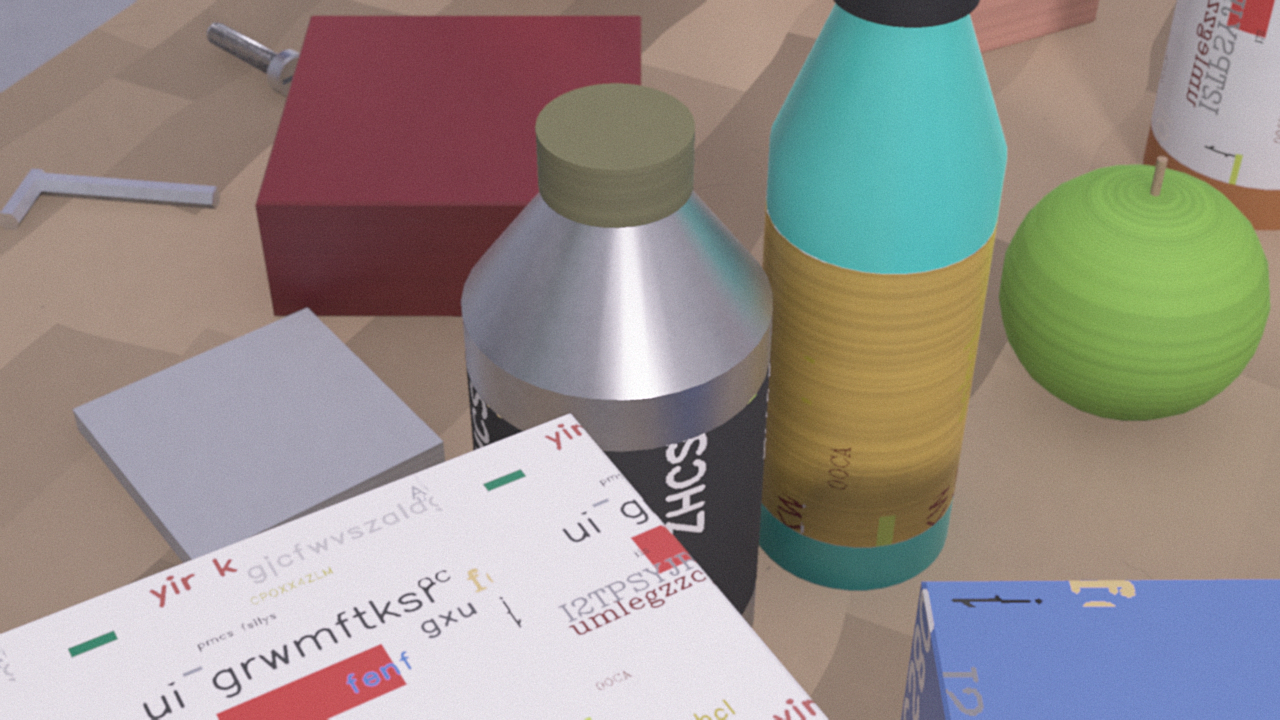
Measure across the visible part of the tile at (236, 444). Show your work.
Physical size ≈ 7.1 cm
Edge pixels: (128, 492), (382, 382)
Apparent size = √((382 - 128)² + (492 - 382)²) = 277 px
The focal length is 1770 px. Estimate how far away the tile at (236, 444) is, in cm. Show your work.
Depth = focal length × physical size / apparent size = 1770 × 7.1 / 277 = 45.4 cm
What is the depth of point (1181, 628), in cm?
33.1
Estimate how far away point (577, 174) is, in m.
0.323
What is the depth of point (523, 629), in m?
0.206
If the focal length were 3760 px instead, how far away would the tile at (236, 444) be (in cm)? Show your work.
Depth = focal length × physical size / apparent size = 3760 × 7.1 / 277 = 96.4 cm
